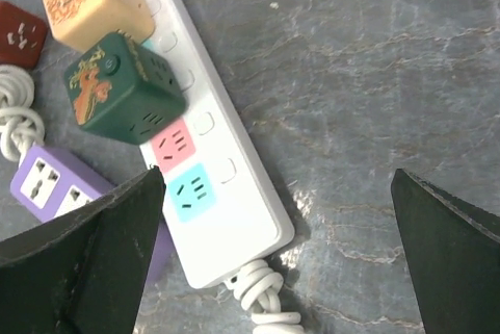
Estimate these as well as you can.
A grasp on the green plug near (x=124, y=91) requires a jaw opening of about 7.7 cm.
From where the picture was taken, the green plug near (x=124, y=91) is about 26.1 cm away.
